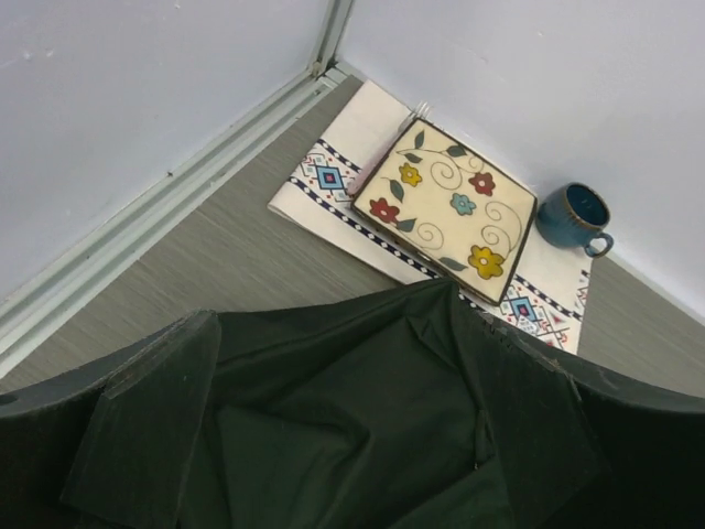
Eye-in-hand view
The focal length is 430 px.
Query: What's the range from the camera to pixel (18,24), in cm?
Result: Relative to the camera, pixel (18,24) sits at a depth of 24.5 cm.
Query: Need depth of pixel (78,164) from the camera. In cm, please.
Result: Seen from the camera, pixel (78,164) lies at a depth of 35.2 cm.
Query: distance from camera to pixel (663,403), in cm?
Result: Pixel (663,403) has a depth from the camera of 6.9 cm.
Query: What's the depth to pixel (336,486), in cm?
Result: The camera's distance to pixel (336,486) comes out to 32.5 cm.
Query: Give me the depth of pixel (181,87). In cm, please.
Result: The camera's distance to pixel (181,87) comes out to 40.5 cm.
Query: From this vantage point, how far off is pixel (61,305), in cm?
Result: The range from the camera to pixel (61,305) is 36.7 cm.
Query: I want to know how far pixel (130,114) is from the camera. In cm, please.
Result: Relative to the camera, pixel (130,114) sits at a depth of 36.8 cm.
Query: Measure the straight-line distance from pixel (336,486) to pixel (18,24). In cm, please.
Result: distance from pixel (336,486) to pixel (18,24) is roughly 36.1 cm
